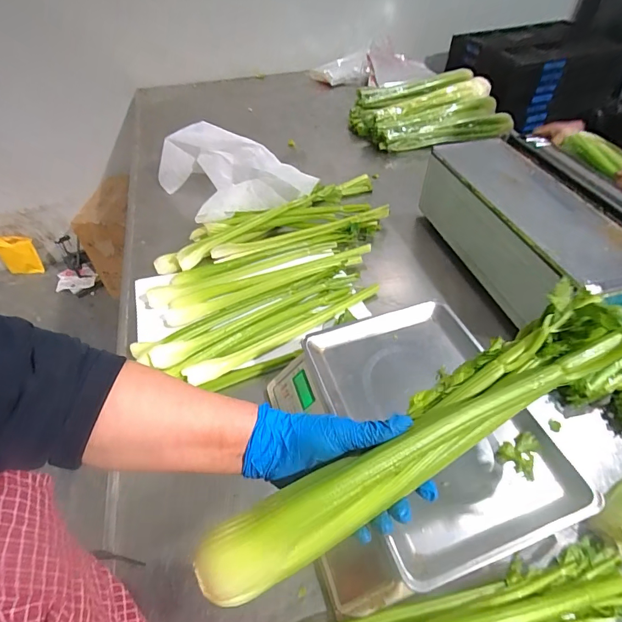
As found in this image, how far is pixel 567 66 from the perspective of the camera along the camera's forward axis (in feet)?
5.055

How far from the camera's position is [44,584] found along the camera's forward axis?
186 mm

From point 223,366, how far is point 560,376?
494mm

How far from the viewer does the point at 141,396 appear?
1.124 feet

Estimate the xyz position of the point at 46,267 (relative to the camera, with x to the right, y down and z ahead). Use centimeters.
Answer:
(-131.9, -21.8, 200.2)

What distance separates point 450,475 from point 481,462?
4.0 centimetres

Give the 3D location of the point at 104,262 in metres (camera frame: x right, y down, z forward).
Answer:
(-0.886, -0.208, 1.716)

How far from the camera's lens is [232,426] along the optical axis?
35.4 cm

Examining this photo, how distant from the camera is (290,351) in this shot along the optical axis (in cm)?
71.3

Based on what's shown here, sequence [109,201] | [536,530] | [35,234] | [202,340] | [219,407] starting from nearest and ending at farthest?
1. [219,407]
2. [536,530]
3. [202,340]
4. [109,201]
5. [35,234]

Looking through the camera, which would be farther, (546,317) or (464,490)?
(464,490)

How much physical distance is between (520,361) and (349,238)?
0.574 m

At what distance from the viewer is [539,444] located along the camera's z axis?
48.8 centimetres

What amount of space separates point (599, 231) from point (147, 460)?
2.472ft

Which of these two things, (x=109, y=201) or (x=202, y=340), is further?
(x=109, y=201)

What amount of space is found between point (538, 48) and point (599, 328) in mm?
1812

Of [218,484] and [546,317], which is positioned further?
[218,484]

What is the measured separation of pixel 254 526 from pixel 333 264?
0.586m

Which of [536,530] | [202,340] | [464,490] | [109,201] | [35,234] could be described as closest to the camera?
[536,530]

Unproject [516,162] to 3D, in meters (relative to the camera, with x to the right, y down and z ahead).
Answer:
(0.431, -0.310, 0.839)

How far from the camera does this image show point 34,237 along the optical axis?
194.2 cm

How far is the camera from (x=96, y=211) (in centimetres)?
156.1

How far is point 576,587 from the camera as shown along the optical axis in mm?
443
